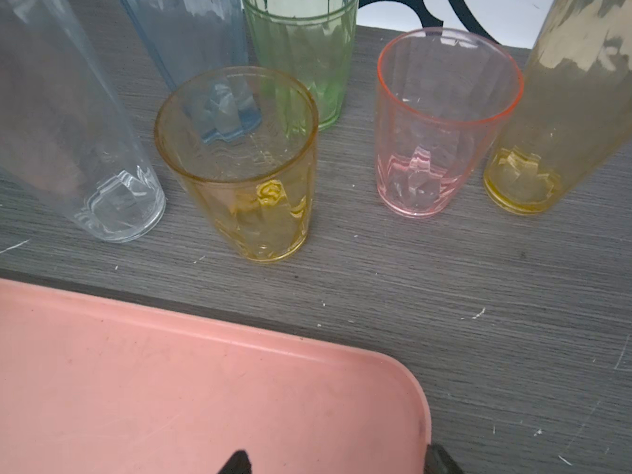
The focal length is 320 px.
1. Suppose the lens faces south horizontally: is the pink tray at (x=83, y=406) more to the west or east of the image centre?
east
2. Turn this photo upside down. Is the gripper then to the right or left of the short pink tumbler?
right
